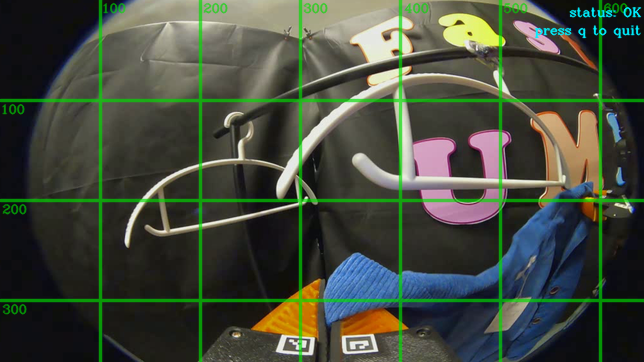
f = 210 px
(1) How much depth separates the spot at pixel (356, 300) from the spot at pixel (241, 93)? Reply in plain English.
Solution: Something like 45.5 centimeters.
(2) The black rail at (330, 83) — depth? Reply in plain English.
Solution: It's 21.4 centimeters away.
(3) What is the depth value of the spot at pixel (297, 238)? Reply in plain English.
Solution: Its depth is about 62.5 centimeters.
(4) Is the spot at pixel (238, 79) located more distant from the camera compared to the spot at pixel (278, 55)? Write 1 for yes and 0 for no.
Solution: 0
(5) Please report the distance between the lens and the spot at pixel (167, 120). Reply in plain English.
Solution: Maybe 36.8 centimeters.
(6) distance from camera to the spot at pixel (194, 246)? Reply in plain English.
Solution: Roughly 36.5 centimeters.
